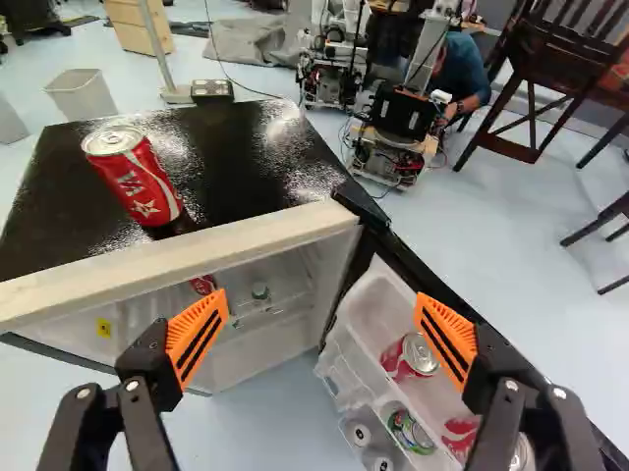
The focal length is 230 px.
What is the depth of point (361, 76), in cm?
197.2
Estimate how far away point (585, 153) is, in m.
2.253
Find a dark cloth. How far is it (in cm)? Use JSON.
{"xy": [462, 78], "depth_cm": 151.1}
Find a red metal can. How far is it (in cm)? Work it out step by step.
Pixel: (119, 151)
Edge pixels: (113, 190), (157, 158)
Apparent span = √((157 - 113)² + (190 - 158)²) = 54 px
Physical span ≈ 5.9 cm
Depth = focal length · physical span / apparent span = 230 · 5.9 / 54 = 25.1 cm
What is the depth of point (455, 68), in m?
1.491
